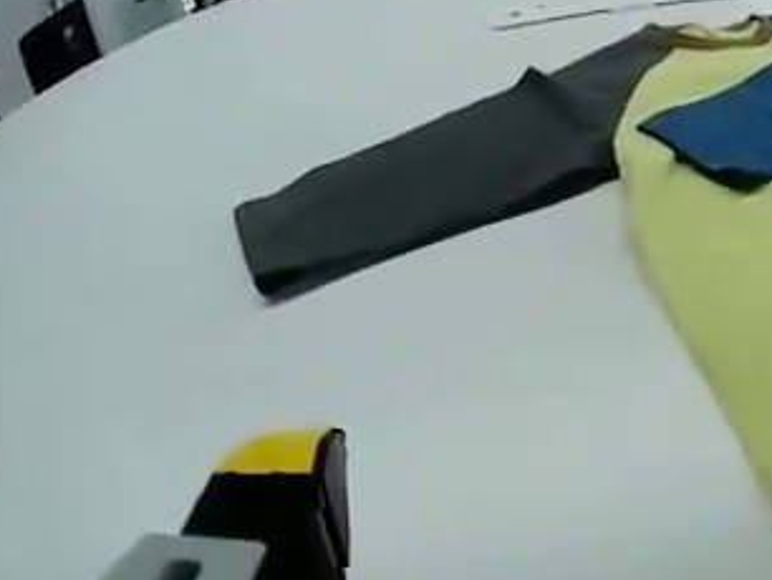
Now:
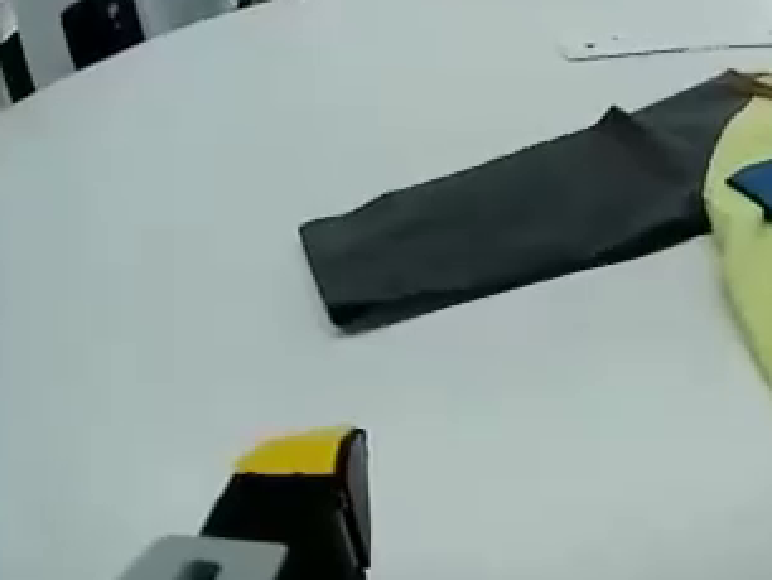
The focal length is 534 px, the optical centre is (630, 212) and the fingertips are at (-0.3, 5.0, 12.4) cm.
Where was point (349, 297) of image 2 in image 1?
[274, 266]
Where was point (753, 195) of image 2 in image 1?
[663, 139]
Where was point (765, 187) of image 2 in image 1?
[677, 131]
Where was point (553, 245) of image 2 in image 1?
[465, 202]
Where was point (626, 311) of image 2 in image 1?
[537, 259]
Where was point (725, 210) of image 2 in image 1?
[634, 155]
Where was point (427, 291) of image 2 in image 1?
[347, 254]
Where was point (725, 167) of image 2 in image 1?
[637, 115]
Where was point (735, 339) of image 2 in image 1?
[642, 280]
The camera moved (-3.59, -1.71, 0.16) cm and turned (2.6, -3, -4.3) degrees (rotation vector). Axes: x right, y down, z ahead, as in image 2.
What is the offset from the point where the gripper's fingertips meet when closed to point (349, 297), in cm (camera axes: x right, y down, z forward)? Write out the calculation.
In image 1: (274, 266)
Lens distortion: too large to triangulate
Estimated depth ≈ 25.6 cm
Right of the camera ≈ -15.1 cm
Down from the camera ≈ 4.6 cm
From the fingertips = (right, down, depth) - fingertips = (-15.1, 4.6, 25.6) - (-0.3, 5.0, 12.4) = (-14.8, -0.4, 13.2) cm
Between the fingers? no
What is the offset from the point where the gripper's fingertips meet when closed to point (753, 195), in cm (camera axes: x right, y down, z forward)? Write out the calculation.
In image 1: (663, 139)
Lens distortion: small
Corrected for the turn = (663, 139) rotated by (-2.6, 3, 4.3) degrees = (695, 167)
Parallax in x = 695 - 753 = -58 px
Pixels from centre = 695 - 630 = 65 px
Depth = (focal length * move right - pixels from centre * move ahead) / parallax = (534 * (-3.59) - 65 * 0.16) / (-58) = (-1917.06 - 10.4) / (-58) = -1927.46 / (-58) = 33.2 cm
Right of the camera = (x - centre x) * depth / focal length = (753 - 630) * 33.2 / 534 = 7.6 cm
Down from the camera = (y - centre y) * depth / focal length = (195 - 212) * 33.2 / 534 = -1.1 cm
From the fingertips = (right, down, depth) - fingertips = (7.6, -1.1, 33.2) - (-0.3, 5.0, 12.4) = (7.9, -6.1, 20.8) cm
Between the fingers? no
